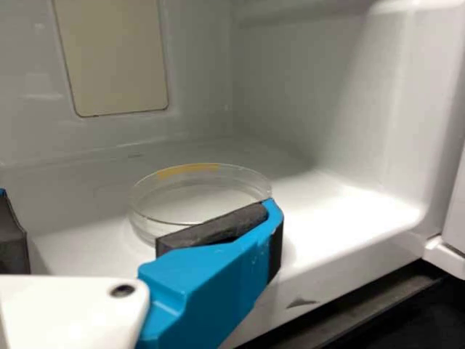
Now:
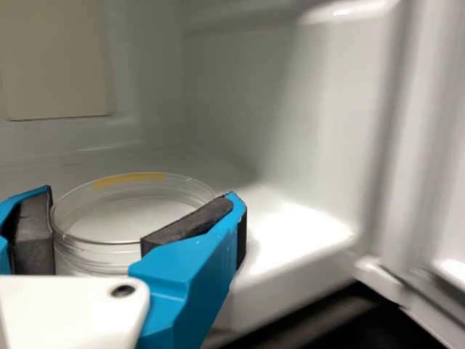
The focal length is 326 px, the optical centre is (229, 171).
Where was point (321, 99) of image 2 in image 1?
[391, 86]
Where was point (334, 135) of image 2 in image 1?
[405, 120]
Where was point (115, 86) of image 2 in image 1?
[171, 79]
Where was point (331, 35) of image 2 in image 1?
[405, 24]
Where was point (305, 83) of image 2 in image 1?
[374, 71]
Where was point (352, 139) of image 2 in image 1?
[425, 124]
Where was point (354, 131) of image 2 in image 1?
[427, 116]
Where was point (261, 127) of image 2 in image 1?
[320, 116]
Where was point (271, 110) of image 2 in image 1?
[333, 98]
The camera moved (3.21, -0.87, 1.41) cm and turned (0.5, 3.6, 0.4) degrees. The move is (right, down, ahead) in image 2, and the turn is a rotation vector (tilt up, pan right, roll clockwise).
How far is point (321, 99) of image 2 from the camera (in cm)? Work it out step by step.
In image 1: (391, 86)
Lens distortion: small
Corrected for the turn = (391, 86) rotated by (-0.5, -3.6, -0.4) degrees = (365, 90)
Disparity in x = 365 - 321 = 44 px
Pixels from centre = 365 - 229 = 136 px
Depth = (focal length · move right - pixels from centre · move ahead) / disparity = (326 · 3.21 - 136 · 1.41) / 44 = (1046.46 - 191.76) / 44 = 854.7 / 44 = 19.4 cm
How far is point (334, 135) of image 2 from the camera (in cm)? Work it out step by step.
In image 1: (405, 120)
Lens distortion: small
Corrected for the turn = (405, 120) rotated by (-0.5, -3.6, -0.4) degrees = (379, 123)
Disparity in x = 379 - 334 = 45 px
Pixels from centre = 379 - 229 = 150 px
Depth = (focal length · move right - pixels from centre · move ahead) / disparity = (326 · 3.21 - 150 · 1.41) / 45 = (1046.46 - 211.5) / 45 = 834.96 / 45 = 18.6 cm
